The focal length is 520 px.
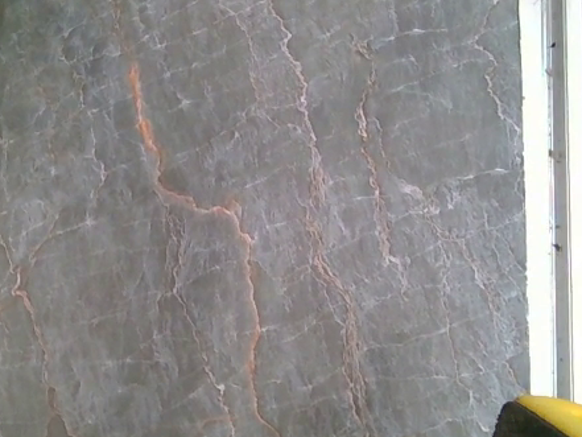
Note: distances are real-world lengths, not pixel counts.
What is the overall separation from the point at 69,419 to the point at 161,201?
113 mm

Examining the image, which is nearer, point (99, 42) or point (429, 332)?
point (429, 332)

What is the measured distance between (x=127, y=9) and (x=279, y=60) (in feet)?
0.33

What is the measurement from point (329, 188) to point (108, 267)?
0.377 ft

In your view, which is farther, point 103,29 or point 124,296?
point 103,29

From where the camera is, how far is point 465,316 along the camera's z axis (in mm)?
217

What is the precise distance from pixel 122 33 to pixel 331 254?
0.17 metres

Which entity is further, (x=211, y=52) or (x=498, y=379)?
(x=211, y=52)

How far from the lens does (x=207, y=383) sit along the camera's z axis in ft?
0.75

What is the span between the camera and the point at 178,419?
8.92 inches

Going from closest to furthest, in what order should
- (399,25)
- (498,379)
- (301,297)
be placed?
(498,379), (301,297), (399,25)

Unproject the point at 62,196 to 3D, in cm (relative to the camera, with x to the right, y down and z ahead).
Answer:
(-12.2, -1.2, 26.7)

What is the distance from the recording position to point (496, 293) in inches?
8.53

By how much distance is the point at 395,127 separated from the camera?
24.2cm

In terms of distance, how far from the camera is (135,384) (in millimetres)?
234

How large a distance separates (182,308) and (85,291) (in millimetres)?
54

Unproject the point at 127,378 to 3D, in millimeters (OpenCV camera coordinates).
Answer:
(-77, 75, 235)

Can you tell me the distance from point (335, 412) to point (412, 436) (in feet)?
0.10

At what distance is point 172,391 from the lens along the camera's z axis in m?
0.23

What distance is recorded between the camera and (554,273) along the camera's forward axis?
0.21 m

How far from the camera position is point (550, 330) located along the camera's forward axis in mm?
210

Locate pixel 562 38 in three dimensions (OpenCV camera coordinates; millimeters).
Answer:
(118, -78, 238)

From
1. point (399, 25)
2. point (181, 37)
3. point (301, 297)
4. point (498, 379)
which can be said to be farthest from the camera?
point (181, 37)
